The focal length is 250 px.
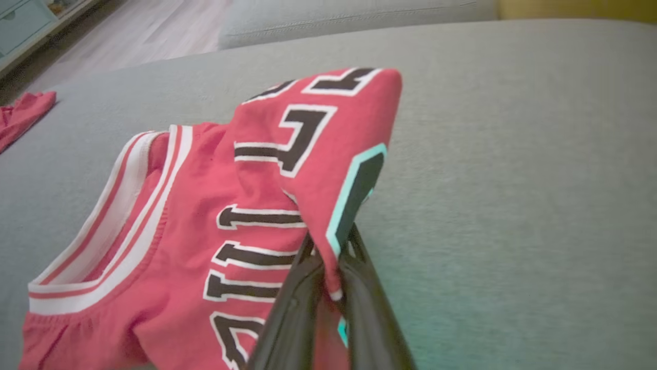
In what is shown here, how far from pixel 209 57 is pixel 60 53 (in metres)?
2.403

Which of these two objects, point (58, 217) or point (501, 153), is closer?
point (501, 153)

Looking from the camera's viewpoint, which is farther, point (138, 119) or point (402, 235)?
point (138, 119)

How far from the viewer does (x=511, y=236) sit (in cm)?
15.8

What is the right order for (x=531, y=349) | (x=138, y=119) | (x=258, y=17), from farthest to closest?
(x=258, y=17)
(x=138, y=119)
(x=531, y=349)

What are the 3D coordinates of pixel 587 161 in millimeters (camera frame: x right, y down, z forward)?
(187, -33, 176)

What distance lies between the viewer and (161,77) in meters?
0.351

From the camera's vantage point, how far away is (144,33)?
5.169 feet

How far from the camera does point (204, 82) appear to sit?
0.312 meters

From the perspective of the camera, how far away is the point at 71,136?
0.991 ft

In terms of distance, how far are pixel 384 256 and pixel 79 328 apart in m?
0.194

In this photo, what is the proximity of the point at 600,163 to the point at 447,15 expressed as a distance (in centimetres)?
40.5

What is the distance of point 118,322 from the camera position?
14.4 centimetres

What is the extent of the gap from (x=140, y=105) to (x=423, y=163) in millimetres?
343

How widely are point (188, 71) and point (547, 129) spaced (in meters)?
0.414

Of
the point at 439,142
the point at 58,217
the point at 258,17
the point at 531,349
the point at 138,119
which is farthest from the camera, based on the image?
the point at 258,17

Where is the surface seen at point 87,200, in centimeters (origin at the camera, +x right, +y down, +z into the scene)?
(-23.1, -0.6, 23.4)

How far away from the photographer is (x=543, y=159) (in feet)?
0.594

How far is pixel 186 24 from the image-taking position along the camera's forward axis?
4.957ft

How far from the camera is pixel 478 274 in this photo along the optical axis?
151 millimetres

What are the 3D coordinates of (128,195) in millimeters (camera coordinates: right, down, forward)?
(-149, -8, 185)
